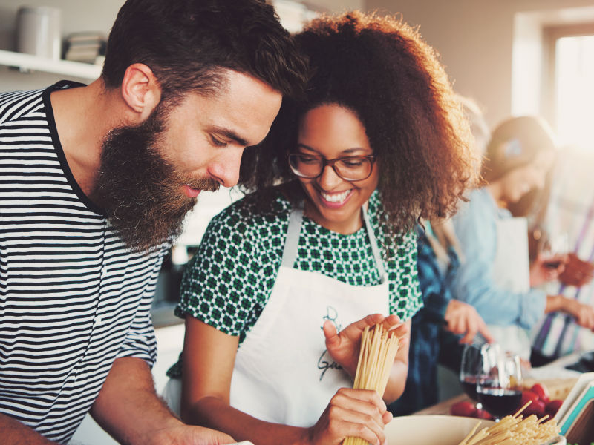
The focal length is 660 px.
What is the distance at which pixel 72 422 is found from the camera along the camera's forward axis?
1284 millimetres

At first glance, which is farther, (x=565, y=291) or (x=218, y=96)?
(x=565, y=291)

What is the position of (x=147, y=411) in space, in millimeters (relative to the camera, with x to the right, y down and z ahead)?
(-278, 351, 1243)

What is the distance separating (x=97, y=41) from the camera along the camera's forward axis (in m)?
2.88

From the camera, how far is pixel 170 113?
1.09m

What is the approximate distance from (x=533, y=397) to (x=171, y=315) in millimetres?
2026

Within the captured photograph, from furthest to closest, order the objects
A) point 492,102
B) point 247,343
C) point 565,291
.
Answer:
1. point 492,102
2. point 565,291
3. point 247,343

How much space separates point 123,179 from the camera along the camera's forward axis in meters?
1.10

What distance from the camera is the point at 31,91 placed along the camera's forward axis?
1134mm

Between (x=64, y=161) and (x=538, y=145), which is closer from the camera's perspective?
(x=64, y=161)

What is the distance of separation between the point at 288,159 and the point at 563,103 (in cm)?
337

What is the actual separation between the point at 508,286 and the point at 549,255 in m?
0.41

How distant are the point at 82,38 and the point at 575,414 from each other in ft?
8.22

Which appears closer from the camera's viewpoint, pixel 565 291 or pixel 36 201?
pixel 36 201

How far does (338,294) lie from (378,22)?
62 centimetres

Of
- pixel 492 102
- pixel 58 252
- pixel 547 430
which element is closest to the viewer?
pixel 547 430

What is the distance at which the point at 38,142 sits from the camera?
42.1 inches

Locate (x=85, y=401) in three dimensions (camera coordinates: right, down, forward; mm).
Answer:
(-401, 341, 1273)

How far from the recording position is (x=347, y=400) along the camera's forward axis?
105 cm

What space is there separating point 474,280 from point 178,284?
59.1 inches

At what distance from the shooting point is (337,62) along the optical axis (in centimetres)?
141

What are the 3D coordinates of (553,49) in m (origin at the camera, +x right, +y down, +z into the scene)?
(1.64, -1.11, 4.21)

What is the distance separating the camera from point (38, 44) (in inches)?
105
